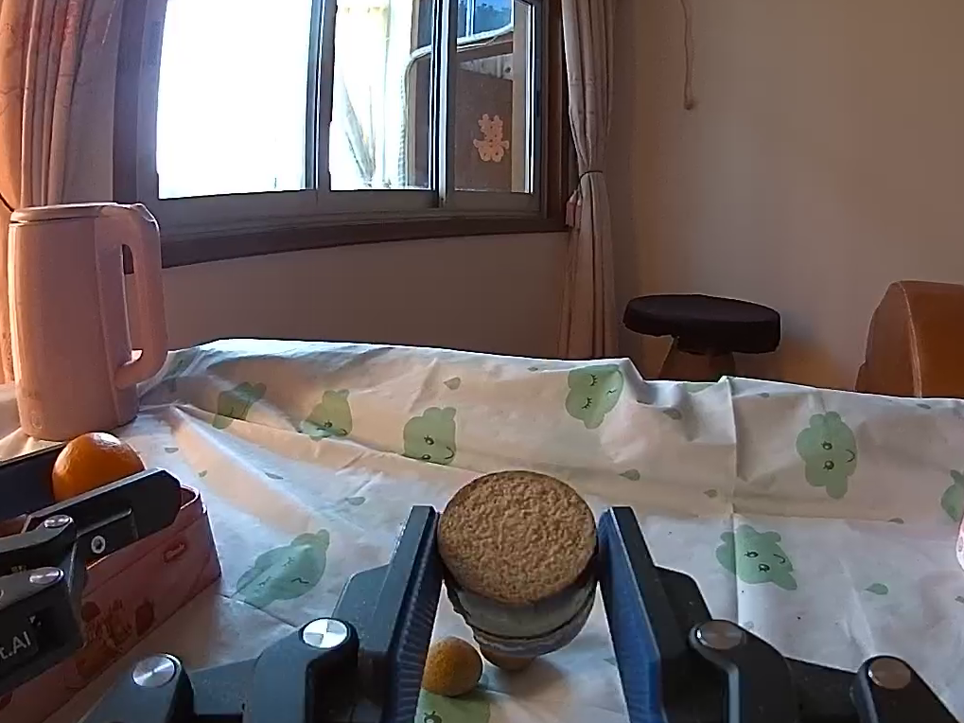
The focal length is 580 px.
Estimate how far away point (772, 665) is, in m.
0.068
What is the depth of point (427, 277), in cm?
183.2
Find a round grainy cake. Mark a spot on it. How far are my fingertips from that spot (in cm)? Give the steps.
Where the fingertips would meet: pixel (520, 532), depth ~ 12.9 cm
Round grainy cake: pixel (517, 533), depth ~ 11.0 cm
Forward = object depth - fingertip depth = 11.0 - 12.9 = -1.9 cm
Right of the fingertips ~ -0.1 cm
Down from the fingertips ~ -0.5 cm
Straight-line distance = sqrt(forward**2 + right**2 + down**2) = sqrt((-1.9)**2 + (-0.1)**2 + (-0.5)**2) = 2.0 cm
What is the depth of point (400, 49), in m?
1.709
